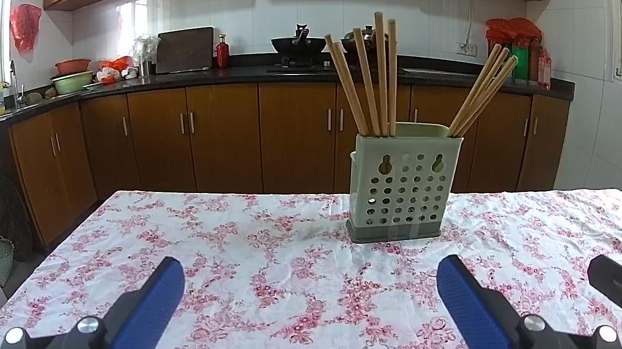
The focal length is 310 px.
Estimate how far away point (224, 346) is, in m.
0.229
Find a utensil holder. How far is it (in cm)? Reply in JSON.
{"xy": [401, 177], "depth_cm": 35.0}
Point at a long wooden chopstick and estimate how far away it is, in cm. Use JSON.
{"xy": [342, 64], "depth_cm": 27.2}
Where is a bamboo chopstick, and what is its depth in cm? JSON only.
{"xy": [384, 120], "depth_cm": 30.8}
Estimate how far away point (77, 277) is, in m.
0.278
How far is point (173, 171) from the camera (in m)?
1.564
